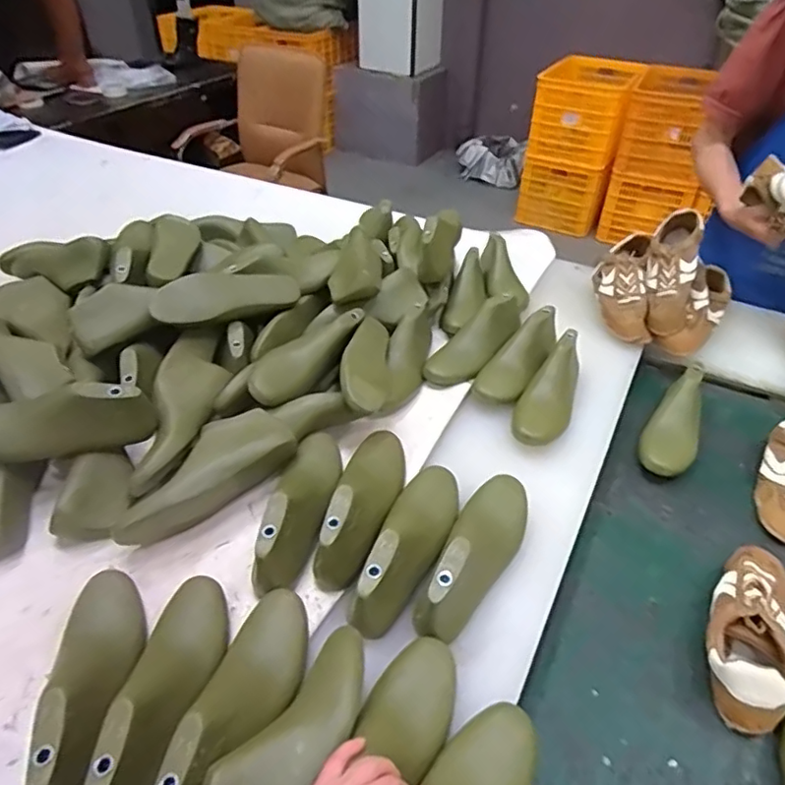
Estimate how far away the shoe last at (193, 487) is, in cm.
76.3
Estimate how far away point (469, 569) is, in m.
0.65
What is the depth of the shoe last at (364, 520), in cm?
74.3
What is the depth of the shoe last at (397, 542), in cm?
69.0
